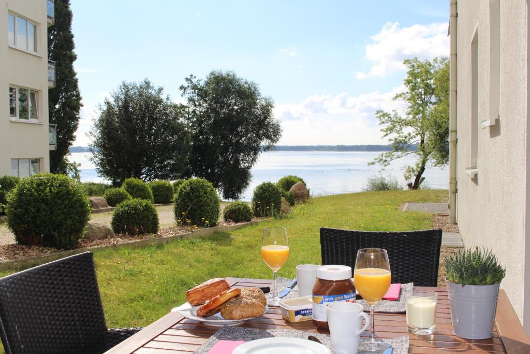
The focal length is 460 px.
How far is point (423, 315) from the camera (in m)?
1.704
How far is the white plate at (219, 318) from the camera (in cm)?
182.2
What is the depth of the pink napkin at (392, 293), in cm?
218.4
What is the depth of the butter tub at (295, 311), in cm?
181.8
